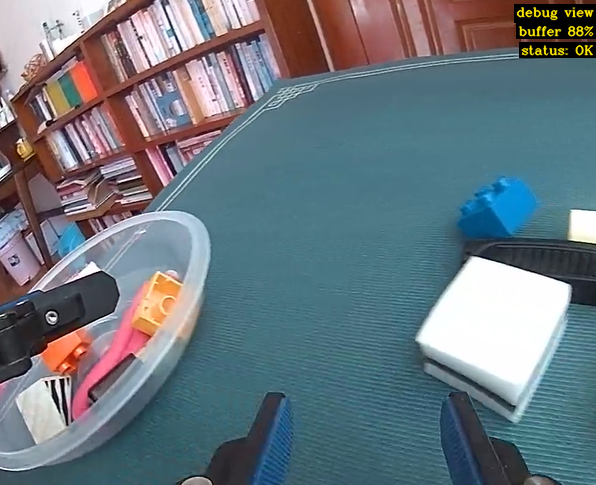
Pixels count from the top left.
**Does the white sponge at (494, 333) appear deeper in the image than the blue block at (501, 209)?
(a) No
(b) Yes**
(a)

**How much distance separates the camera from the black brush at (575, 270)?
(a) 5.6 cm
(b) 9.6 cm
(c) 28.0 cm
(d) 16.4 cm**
(d)

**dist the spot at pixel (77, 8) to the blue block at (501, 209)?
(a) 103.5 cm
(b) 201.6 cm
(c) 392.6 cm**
(b)

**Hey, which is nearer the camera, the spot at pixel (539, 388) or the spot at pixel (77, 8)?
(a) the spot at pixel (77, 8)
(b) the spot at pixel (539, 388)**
(b)

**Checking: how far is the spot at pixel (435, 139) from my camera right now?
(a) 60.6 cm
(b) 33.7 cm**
(b)

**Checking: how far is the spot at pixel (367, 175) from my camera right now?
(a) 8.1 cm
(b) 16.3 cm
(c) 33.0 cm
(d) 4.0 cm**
(c)

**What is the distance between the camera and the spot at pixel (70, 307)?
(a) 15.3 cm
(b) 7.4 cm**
(a)

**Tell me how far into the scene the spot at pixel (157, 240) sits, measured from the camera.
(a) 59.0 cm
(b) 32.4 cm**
(b)

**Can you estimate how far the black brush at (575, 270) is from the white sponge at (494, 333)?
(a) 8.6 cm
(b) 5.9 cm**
(b)

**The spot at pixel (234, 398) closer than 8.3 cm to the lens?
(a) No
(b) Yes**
(a)

